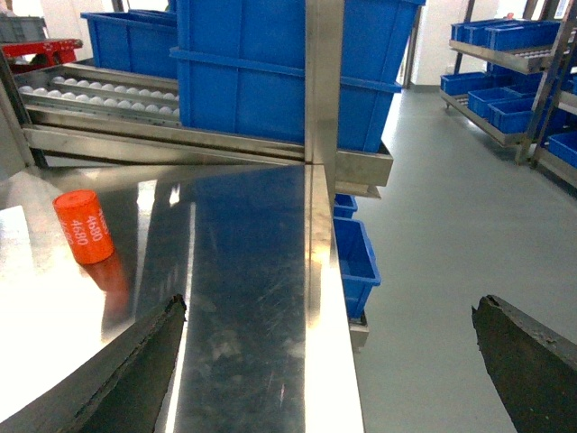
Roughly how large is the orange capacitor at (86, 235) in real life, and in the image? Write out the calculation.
Actual size ≈ 9.2 cm
Opposite edges: (72, 192), (96, 261)
Size in the image = √((96 - 72)² + (261 - 192)²) = 73 px
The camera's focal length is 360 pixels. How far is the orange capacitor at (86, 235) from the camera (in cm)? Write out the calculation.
Depth = focal length × actual size / size in the image = 360 × 9.2 / 73 = 45.4 cm
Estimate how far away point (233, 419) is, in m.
0.29
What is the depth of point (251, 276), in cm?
44.1
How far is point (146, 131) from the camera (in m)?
0.77
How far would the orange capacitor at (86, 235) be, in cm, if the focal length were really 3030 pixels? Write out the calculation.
Depth = focal length × actual size / size in the image = 3030 × 9.2 / 73 = 381.9 cm
